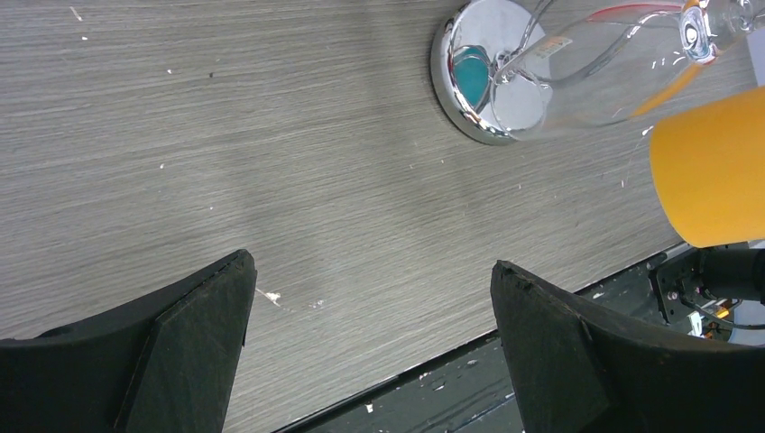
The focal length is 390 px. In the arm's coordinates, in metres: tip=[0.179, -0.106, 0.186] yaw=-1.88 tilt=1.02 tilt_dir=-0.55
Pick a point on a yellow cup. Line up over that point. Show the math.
Yellow cup: pixel (707, 140)
Going straight down, the gripper lands at: (294, 261)
Offset right in the image ≈ 0.178 m
Offset up in the image ≈ 0.064 m
Image right, in the arm's axes = (cos(yaw), sin(yaw)) = (cos(-1.88), sin(-1.88)) = (-0.304, -0.953)
Image up, in the arm's axes = (-sin(yaw), cos(yaw)) = (0.953, -0.304)
Move = offset right × image right + offset up × image up = 0.178 × (-0.304, -0.953) + 0.064 × (0.953, -0.304) = (0.007, -0.189) m
Goal = tip + move = (0.179, -0.106) + (0.007, -0.189) = (0.186, -0.295) m
Length of the move = √(0.007² + (-0.189)²) = 0.189 m
Lined up before the move (within 0.02 m)? 0.189 ≥ 0.02, so no
